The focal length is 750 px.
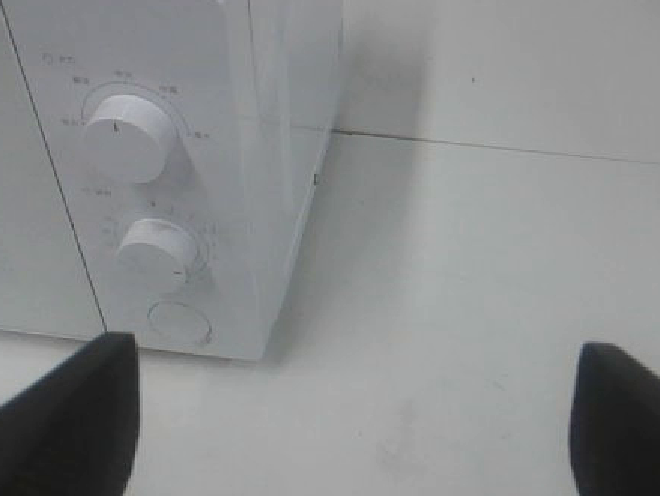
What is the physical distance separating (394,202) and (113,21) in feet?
0.996

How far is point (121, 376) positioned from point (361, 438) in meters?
0.337

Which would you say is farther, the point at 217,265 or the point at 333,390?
the point at 333,390

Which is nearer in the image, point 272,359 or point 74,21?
point 74,21

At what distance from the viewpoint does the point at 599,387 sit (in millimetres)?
113

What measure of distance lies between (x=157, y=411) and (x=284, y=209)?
136mm

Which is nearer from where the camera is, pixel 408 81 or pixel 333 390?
pixel 333 390

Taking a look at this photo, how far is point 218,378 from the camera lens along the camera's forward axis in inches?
18.10

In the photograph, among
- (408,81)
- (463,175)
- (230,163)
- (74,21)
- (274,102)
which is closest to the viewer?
(74,21)

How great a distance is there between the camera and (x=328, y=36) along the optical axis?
531mm

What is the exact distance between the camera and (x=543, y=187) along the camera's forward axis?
1.877 feet

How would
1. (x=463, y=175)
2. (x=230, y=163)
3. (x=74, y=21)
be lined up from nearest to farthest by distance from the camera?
1. (x=74, y=21)
2. (x=230, y=163)
3. (x=463, y=175)

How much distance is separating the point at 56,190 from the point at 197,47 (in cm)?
11.9

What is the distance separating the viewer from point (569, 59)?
0.693 metres

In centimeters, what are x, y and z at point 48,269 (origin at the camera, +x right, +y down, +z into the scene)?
(-15.2, 1.1, 41.8)

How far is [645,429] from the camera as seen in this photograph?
0.100 meters

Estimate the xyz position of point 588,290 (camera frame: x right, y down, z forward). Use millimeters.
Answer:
(173, 29, 501)

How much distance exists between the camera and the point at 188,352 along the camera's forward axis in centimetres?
45.1

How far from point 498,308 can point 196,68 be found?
273 mm

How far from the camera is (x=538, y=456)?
0.420m

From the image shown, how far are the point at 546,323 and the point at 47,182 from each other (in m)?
0.308

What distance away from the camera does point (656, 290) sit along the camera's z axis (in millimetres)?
500

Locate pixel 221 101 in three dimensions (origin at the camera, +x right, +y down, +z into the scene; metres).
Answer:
(-0.046, -0.062, 0.317)
